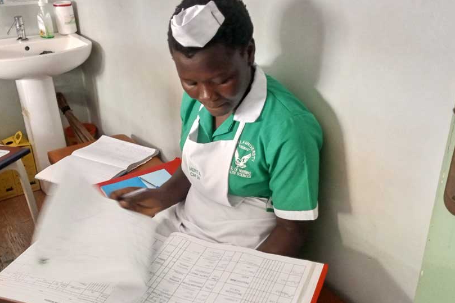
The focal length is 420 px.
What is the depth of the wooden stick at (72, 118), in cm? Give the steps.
Opposite edges: (56, 93), (92, 142)
Physical size: about 33.9 cm
Apparent size = sqrt((92 - 56)^2 + (142 - 93)^2) = 61 px
Depth = focal length * physical size / apparent size = 420 * 33.9 / 61 = 233.4 cm
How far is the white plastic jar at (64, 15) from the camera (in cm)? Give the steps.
Opposite edges: (61, 1), (68, 34)
Physical size: about 18.0 cm
Apparent size = sqrt((68 - 61)^2 + (34 - 1)^2) = 34 px
Depth = focal length * physical size / apparent size = 420 * 18.0 / 34 = 222.4 cm
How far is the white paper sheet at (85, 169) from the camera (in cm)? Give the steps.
Opposite edges: (39, 172), (123, 172)
Physical size: about 32.4 cm
Apparent size = 123 - 39 = 84 px
Depth = focal length * physical size / apparent size = 420 * 32.4 / 84 = 162.0 cm
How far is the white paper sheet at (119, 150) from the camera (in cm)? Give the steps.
Opposite edges: (71, 155), (157, 150)
Physical size: about 36.1 cm
Apparent size = sqrt((157 - 71)^2 + (155 - 150)^2) = 86 px
Depth = focal length * physical size / apparent size = 420 * 36.1 / 86 = 176.3 cm
